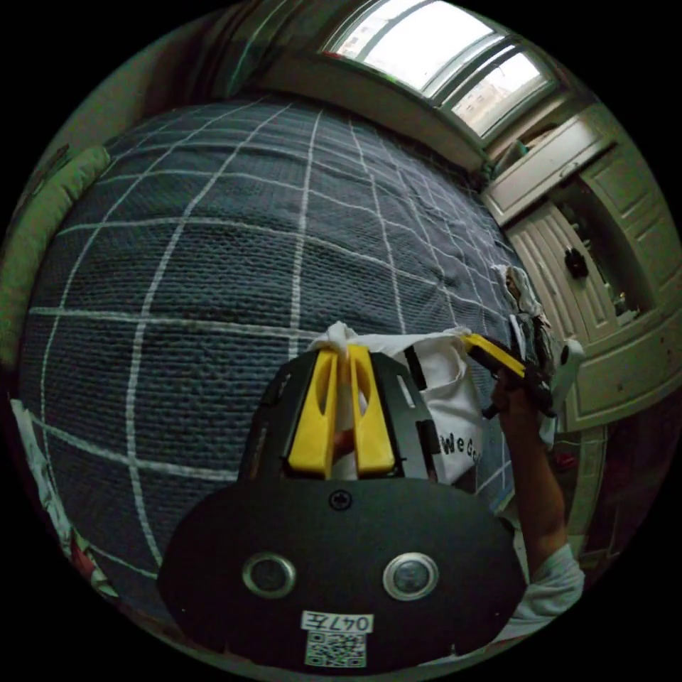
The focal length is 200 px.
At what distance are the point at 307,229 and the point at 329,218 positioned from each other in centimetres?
6.8

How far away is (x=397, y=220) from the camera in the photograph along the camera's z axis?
45.5 cm

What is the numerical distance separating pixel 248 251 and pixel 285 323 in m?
0.121

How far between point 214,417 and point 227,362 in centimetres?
6.1

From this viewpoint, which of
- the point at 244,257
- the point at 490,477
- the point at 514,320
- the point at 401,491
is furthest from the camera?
the point at 514,320

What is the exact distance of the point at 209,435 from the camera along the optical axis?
166 millimetres

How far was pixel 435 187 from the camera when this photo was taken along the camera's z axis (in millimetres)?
787

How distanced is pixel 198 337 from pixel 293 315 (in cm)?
11.8

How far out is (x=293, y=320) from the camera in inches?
9.59

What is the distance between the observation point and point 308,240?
0.955 feet

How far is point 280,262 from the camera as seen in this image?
259 millimetres

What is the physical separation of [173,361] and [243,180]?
0.353 meters

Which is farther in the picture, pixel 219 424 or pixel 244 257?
pixel 244 257

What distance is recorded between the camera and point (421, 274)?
0.420 meters

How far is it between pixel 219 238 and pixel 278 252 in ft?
0.301

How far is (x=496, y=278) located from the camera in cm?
70.4

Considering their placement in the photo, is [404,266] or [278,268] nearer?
[278,268]

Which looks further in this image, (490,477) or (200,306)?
(490,477)

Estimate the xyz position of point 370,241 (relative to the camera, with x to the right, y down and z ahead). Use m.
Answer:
(0.054, -0.208, 0.366)

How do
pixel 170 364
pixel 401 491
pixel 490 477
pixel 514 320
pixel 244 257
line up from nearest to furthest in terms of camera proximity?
1. pixel 401 491
2. pixel 170 364
3. pixel 244 257
4. pixel 490 477
5. pixel 514 320

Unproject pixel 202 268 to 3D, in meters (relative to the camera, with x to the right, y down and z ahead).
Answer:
(-0.181, -0.100, 0.208)

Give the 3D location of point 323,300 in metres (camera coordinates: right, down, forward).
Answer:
(-0.028, -0.064, 0.276)

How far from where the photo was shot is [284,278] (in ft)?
0.837
